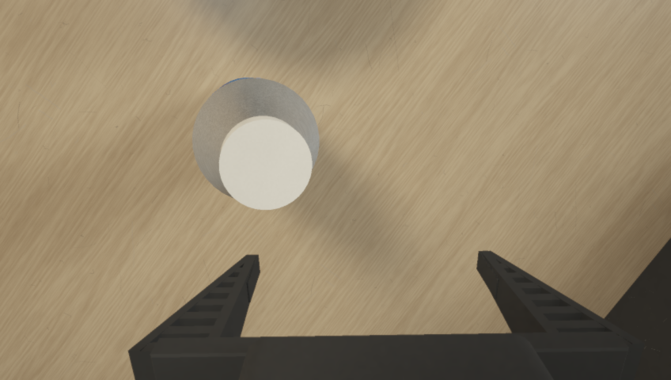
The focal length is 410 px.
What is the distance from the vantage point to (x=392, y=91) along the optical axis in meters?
0.306

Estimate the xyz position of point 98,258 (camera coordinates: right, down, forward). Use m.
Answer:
(-0.167, 0.048, 0.288)

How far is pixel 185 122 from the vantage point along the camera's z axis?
0.278 metres

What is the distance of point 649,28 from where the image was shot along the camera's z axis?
1.131 feet

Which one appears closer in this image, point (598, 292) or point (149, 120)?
point (149, 120)

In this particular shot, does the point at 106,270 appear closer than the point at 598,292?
Yes

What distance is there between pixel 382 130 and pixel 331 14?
0.295 feet

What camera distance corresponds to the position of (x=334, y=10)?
28.2cm

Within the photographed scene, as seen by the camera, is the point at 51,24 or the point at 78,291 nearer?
the point at 51,24

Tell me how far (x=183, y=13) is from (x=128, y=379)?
0.273 metres

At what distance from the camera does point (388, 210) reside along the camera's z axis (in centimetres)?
33.1

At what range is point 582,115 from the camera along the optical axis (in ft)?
1.154

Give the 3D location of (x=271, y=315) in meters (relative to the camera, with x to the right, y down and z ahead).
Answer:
(-0.052, 0.102, 0.331)

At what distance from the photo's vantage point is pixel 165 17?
25.9 cm

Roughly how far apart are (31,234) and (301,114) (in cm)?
22.5

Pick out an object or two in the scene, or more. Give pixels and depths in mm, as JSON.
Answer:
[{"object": "bottle", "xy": [258, 144], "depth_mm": 130}]

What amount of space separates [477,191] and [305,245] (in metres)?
0.153

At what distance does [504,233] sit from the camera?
36.4cm
